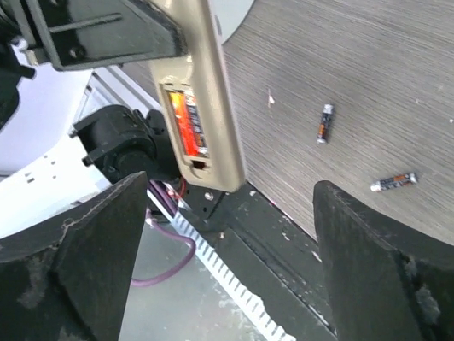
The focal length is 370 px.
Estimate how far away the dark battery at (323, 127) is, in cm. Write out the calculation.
Actual size ≈ 4.2 cm
Edge pixels: (321, 143), (328, 104)
Apparent size = sqrt((328 - 321)^2 + (143 - 104)^2) = 40 px
Depth = focal length * actual size / apparent size = 370 * 4.2 / 40 = 38.9 cm
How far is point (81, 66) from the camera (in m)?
0.209
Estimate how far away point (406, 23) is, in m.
0.360
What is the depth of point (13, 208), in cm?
39.0
